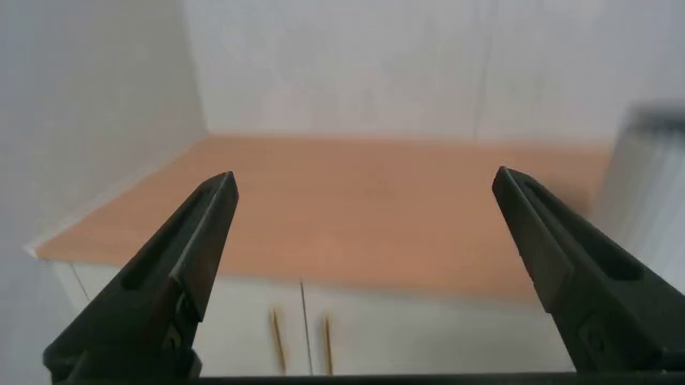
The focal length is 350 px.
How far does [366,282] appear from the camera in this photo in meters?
0.46

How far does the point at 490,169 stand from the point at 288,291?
45.8cm

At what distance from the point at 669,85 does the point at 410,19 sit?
0.63m

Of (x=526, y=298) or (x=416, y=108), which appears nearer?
(x=526, y=298)

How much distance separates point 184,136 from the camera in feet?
2.96

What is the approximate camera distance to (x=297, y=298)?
51.7 cm

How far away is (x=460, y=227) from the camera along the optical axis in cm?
52.1

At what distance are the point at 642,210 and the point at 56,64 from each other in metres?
0.88

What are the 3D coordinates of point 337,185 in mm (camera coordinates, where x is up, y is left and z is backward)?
(20, 9, -647)

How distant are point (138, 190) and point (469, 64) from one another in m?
0.79

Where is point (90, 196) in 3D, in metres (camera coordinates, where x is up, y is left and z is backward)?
(0.000, 0.478, -0.645)

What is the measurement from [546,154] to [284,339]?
65.5cm

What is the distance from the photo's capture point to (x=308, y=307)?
0.53m

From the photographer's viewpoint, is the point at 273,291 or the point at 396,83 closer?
the point at 273,291

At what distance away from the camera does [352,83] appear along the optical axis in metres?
0.91

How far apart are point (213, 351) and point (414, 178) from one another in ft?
1.68

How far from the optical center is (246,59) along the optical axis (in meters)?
0.92

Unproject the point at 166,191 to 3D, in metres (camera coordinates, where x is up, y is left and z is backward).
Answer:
(0.009, 0.334, -0.652)

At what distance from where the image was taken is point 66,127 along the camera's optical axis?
59.4 centimetres

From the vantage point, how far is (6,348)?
52.1 centimetres

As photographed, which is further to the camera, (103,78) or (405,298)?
(103,78)

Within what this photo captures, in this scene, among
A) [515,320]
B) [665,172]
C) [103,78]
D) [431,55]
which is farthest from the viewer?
[431,55]

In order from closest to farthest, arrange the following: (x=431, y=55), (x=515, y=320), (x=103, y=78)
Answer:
1. (x=515, y=320)
2. (x=103, y=78)
3. (x=431, y=55)
